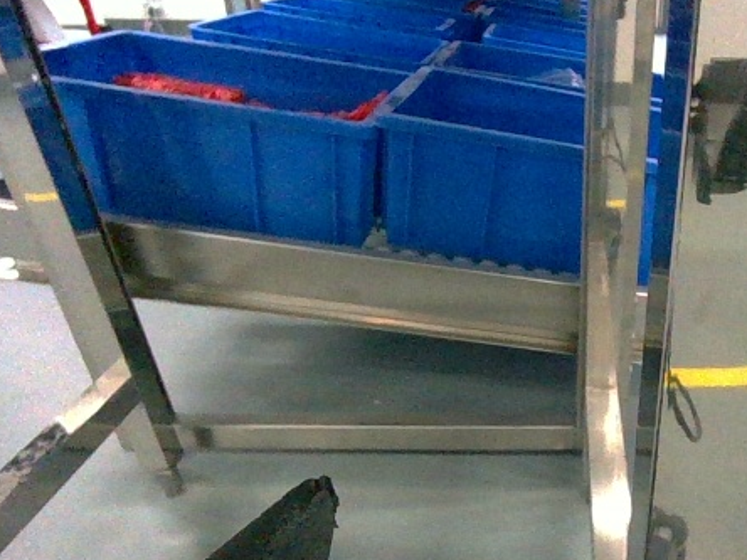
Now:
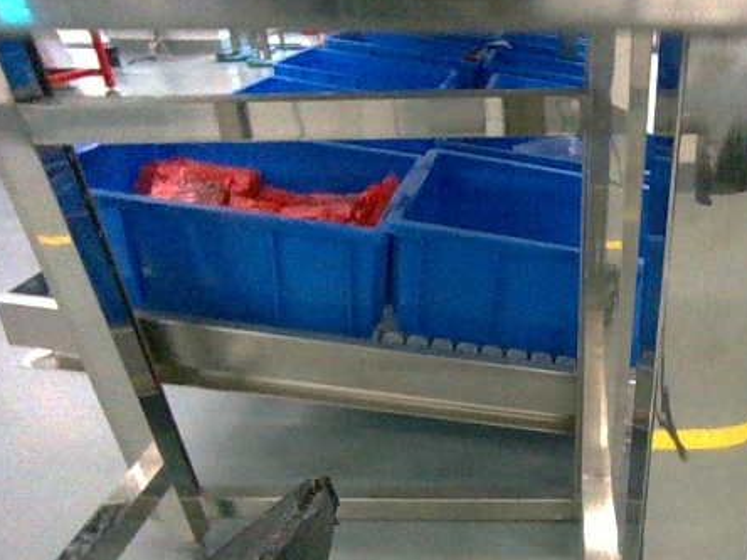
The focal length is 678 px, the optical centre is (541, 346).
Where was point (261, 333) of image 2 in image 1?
[239, 238]
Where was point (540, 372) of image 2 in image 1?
[541, 282]
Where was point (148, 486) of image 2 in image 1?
[114, 397]
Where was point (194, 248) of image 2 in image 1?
[166, 144]
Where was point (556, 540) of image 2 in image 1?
[557, 471]
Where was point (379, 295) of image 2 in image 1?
[367, 201]
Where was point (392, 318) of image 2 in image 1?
[382, 232]
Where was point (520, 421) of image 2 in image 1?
[519, 340]
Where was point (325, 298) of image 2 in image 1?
[309, 204]
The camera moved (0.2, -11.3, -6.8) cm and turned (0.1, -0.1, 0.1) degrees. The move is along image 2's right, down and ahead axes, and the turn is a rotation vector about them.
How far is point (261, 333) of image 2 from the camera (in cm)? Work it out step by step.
Match in image 1: (239, 238)
Lens distortion: small
With the camera's turn undone = (239, 238) rotated by (-0.1, 0.1, -0.1) degrees = (240, 240)
Parallax in y = 240 - 333 = -93 px
Pixels from centre = 240 - 346 = -106 px
Depth = (focal length * move down - pixels from centre * move ahead) / parallax = (678 * (-11.3) - (-106) * (-6.8)) / (-93) = (-7661.4 - 720.8) / (-93) = -8382.2 / (-93) = 90.1 cm
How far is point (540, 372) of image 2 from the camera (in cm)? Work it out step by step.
Match in image 1: (541, 282)
Lens distortion: small
With the camera's turn undone = (541, 282) rotated by (-0.1, 0.1, -0.1) degrees = (542, 283)
Parallax in y = 283 - 372 = -89 px
Pixels from centre = 283 - 346 = -63 px
Depth = (focal length * move down - pixels from centre * move ahead) / parallax = (678 * (-11.3) - (-63) * (-6.8)) / (-89) = (-7661.4 - 428.4) / (-89) = -8089.8 / (-89) = 90.9 cm
